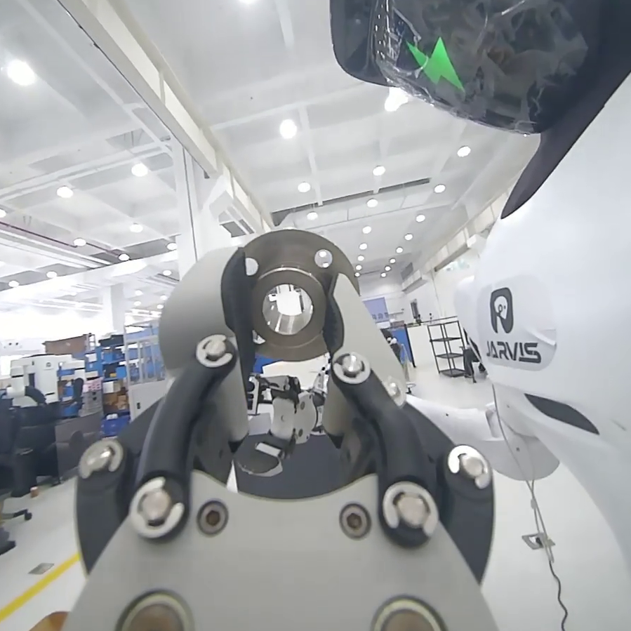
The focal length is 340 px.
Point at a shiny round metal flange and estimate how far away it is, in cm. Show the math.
Position in the image: (304, 260)
Opposite edges: (297, 230), (311, 358)
Size in pixels = sqrt((311 - 297)^2 + (358 - 230)^2) = 129 px
True size ≈ 5.1 cm
Depth = focal length * true size / size in pixels = 340 * 5.1 / 129 = 13.4 cm
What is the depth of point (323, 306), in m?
0.129
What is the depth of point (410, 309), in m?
7.010
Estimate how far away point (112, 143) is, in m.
4.366
